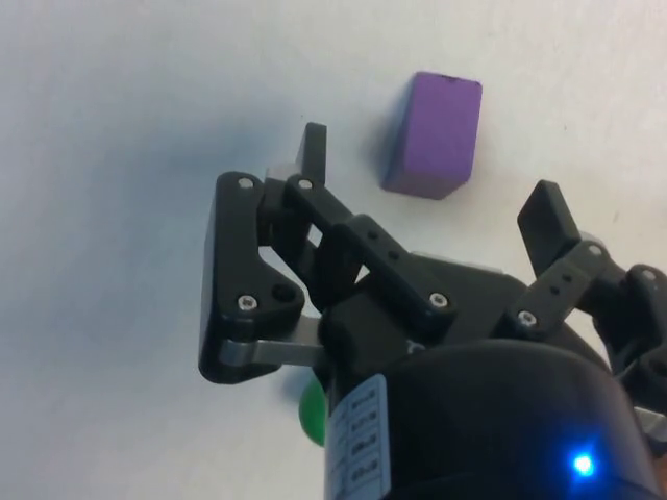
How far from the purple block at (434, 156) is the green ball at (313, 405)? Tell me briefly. About 16.5 centimeters, straight-line.
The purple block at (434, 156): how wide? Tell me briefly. Just about 3.1 centimeters.
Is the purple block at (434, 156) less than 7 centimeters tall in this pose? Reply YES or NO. YES.
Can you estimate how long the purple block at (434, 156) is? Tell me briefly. It's 5.6 centimeters long.
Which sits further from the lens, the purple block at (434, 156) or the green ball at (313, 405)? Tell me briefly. Probably the green ball.
